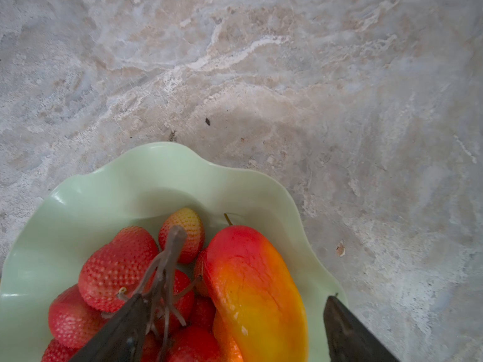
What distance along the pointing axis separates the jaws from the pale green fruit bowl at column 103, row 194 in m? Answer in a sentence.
Along the tool axis, the pale green fruit bowl at column 103, row 194 sits beyond the tool tip by 0.07 meters.
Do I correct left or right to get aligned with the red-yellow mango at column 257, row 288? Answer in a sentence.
Measured against the claw, the red-yellow mango at column 257, row 288 lies right.
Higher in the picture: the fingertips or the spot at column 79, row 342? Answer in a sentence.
The fingertips are higher in the picture.
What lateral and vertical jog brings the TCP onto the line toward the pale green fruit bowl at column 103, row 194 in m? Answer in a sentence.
The planar move that aligns the end effector with the pale green fruit bowl at column 103, row 194 is 0.09 meters left and 0.02 meters up.
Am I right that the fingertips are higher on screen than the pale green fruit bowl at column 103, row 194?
No.
